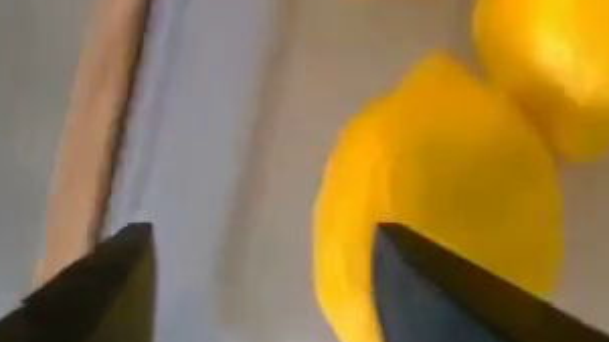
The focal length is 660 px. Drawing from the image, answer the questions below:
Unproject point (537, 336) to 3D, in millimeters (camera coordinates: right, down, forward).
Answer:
(24, 17, 72)

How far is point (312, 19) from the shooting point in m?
0.17

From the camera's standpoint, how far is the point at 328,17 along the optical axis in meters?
0.17

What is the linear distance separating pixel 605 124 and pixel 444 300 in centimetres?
5.6

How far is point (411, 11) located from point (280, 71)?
35 millimetres

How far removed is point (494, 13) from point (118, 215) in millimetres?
112

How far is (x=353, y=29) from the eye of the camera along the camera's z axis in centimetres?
16.6

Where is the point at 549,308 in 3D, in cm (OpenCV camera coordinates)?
(2.8, 1.6, 8.0)

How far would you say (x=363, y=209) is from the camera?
0.12 metres

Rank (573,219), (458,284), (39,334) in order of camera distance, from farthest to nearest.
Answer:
(573,219) → (458,284) → (39,334)

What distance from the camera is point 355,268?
120mm

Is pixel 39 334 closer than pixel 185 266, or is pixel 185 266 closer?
pixel 39 334

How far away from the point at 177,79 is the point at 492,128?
0.288 feet

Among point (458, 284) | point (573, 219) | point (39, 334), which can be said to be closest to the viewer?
point (39, 334)

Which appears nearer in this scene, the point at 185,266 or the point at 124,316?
the point at 124,316

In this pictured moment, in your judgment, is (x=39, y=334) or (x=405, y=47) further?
(x=405, y=47)

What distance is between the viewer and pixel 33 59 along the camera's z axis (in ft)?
3.76

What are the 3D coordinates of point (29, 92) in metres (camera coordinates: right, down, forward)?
(-0.509, -0.146, 1.153)

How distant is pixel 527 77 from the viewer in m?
0.12

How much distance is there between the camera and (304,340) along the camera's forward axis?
0.17 meters

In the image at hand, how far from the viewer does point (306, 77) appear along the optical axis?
0.553ft

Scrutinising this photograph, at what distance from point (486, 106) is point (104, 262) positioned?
73mm
